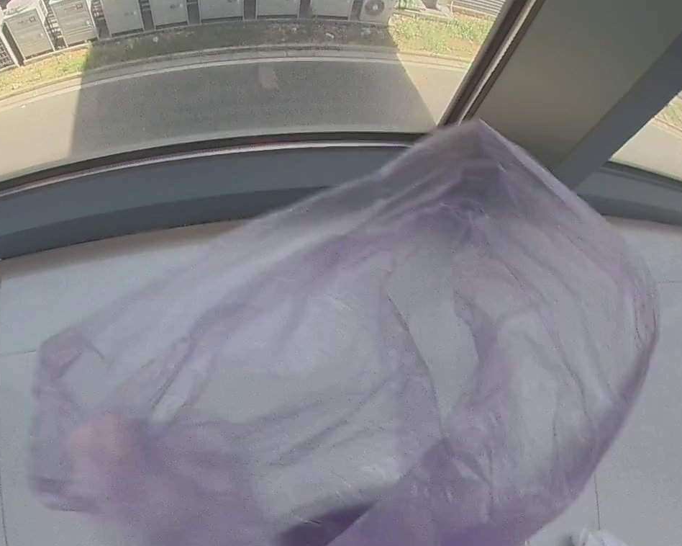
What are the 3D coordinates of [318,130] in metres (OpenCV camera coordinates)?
(-0.024, -0.189, 0.503)

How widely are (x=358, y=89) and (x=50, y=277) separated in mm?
448

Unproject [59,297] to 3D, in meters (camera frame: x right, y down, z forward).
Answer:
(-0.338, 0.014, 0.375)

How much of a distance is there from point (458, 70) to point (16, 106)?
0.516 metres

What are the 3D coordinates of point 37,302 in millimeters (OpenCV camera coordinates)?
(-367, 17, 364)

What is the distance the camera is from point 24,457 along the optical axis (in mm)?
285

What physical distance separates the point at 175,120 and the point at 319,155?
0.183 metres

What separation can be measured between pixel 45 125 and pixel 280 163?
0.290m

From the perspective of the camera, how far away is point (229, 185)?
44.0 centimetres

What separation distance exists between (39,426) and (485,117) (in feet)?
2.100

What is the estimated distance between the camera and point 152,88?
1.245ft

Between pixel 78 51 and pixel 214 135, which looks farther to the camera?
pixel 214 135

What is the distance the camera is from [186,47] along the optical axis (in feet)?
1.159

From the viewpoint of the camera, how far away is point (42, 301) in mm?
367

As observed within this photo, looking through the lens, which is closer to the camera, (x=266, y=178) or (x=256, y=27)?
(x=256, y=27)

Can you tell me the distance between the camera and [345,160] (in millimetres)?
499

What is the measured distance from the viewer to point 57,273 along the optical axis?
0.387m

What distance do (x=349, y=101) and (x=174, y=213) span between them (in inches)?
10.16

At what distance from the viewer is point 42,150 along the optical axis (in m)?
0.377

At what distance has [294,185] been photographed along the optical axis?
46.1 centimetres

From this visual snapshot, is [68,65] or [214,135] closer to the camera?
[68,65]
